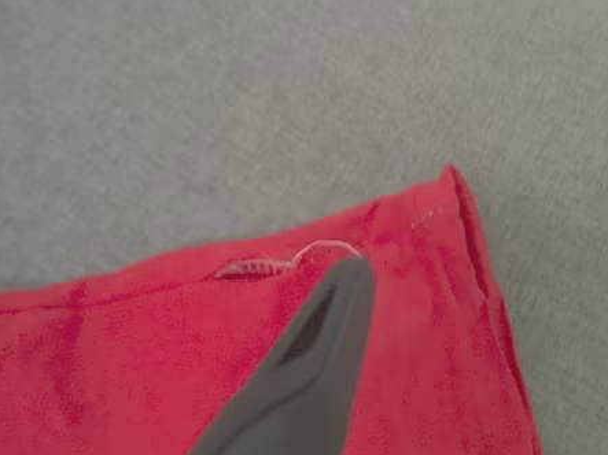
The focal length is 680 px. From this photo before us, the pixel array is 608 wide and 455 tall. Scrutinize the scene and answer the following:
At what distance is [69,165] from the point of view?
253 mm

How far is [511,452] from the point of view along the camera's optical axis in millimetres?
193

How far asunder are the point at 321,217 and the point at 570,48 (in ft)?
0.370

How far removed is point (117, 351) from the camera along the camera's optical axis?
0.222 m

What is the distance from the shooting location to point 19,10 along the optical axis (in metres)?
0.284

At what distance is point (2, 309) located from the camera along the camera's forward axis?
0.237m

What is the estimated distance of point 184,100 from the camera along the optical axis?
255 millimetres

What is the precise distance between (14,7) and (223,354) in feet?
0.530

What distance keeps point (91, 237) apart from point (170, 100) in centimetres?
5.3

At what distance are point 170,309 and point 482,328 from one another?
0.093 meters

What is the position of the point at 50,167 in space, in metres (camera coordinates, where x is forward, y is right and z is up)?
(0.254, -0.080, 0.021)

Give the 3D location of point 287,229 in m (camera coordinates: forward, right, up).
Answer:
(0.228, -0.004, -0.001)

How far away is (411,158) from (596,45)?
0.087m

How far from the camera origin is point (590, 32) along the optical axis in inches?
9.53

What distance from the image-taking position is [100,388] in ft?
0.714

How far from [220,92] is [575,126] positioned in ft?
0.414

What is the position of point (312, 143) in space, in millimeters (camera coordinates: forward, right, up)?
(239, 3, 29)

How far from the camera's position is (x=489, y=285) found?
0.684ft
